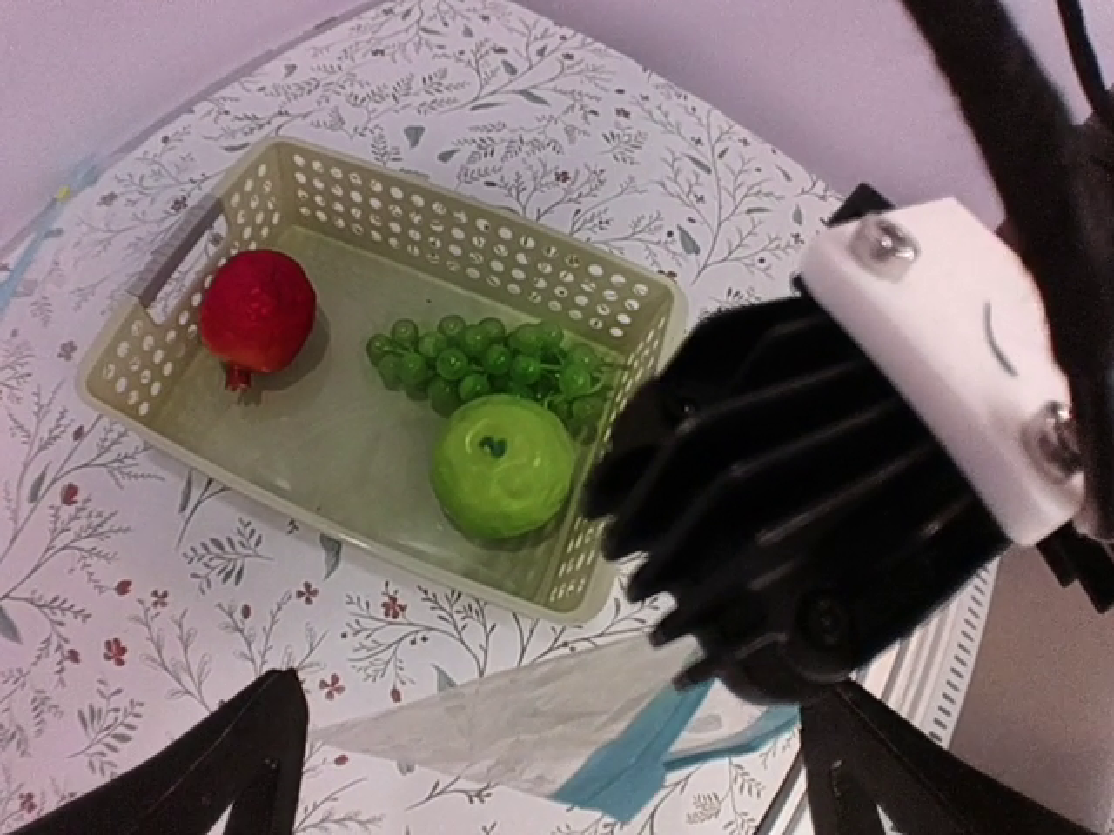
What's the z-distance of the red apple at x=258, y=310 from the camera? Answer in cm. I'd estimate 30.1 centimeters.
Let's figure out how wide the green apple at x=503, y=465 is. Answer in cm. Looks like 7.2 centimeters.
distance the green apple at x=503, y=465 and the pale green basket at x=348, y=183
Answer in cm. Best guess: 21.2 centimeters.
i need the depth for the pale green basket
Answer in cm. 34.7 centimeters, roughly.
